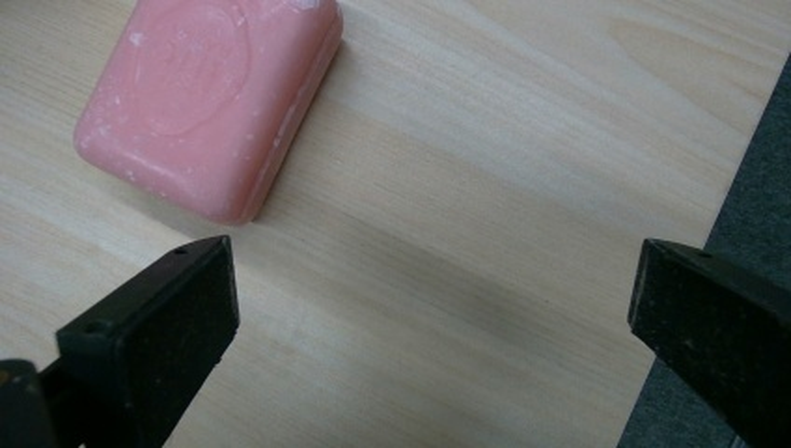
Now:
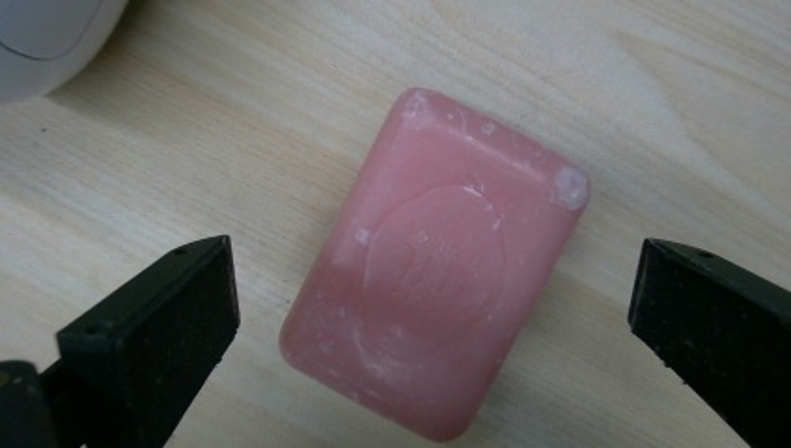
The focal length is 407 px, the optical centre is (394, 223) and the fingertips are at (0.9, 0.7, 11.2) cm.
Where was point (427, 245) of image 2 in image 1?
[186, 41]
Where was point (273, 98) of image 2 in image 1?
out of view
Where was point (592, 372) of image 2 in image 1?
[381, 194]
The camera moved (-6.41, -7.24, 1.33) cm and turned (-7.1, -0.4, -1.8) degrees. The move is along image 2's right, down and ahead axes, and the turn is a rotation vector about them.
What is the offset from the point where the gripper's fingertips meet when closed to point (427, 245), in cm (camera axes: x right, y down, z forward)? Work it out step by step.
In image 1: (186, 41)
Lens distortion: small
With the camera's turn undone = (186, 41) rotated by (7.1, 0.4, 1.8) degrees = (183, -30)
Parallax in y = -30 - 245 = -275 px
Pixels from centre = -30 - 223 = -253 px
Depth = (focal length * move down - pixels from centre * move ahead) / parallax = (407 * (-7.24) - (-253) * 1.33) / (-275) = (-2946.68 - (-336.49)) / (-275) = -2610.19 / (-275) = 9.5 cm
Right of the camera = (x - centre x) * depth / focal length = (427 - 394) * 9.5 / 407 = 0.8 cm
Down from the camera = (y - centre y) * depth / focal length = (245 - 223) * 9.5 / 407 = 0.5 cm
From the fingertips = (right, down, depth) - fingertips = (0.8, 0.5, 9.5) - (0.9, 0.7, 11.2) = (-0.1, -0.2, -1.7) cm
Is that point where the fingertips would close? yes
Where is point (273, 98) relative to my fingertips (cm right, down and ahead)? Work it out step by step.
In image 1: out of view, so can't triangulate
Depth by eye ≈ 12.2 cm
Right of the camera = (x - centre x) * depth / focal length = (273 - 394) * 12.2 / 407 = -3.6 cm
Down from the camera = (y - centre y) * depth / focal length = (98 - 223) * 12.2 / 407 = -3.7 cm
From the fingertips = (right, down, depth) - fingertips = (-3.6, -3.7, 12.2) - (0.9, 0.7, 11.2) = (-4.5, -4.4, 1.0) cm
Is that point where the fingertips would close? no
